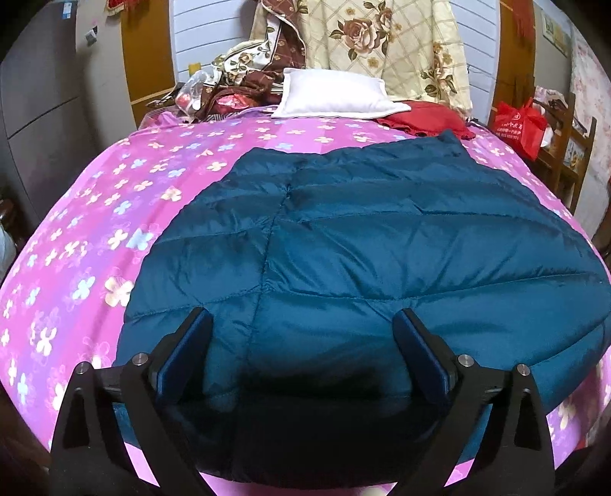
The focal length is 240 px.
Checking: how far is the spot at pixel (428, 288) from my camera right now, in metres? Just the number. 0.117
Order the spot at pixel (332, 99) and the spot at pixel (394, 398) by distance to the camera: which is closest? spot at pixel (394, 398)
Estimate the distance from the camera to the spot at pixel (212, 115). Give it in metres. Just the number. 0.740
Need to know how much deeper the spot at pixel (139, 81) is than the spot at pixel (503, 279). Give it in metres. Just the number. 0.692
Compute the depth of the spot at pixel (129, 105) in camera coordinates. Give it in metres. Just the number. 0.892
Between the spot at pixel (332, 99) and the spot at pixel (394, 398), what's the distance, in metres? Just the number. 0.771
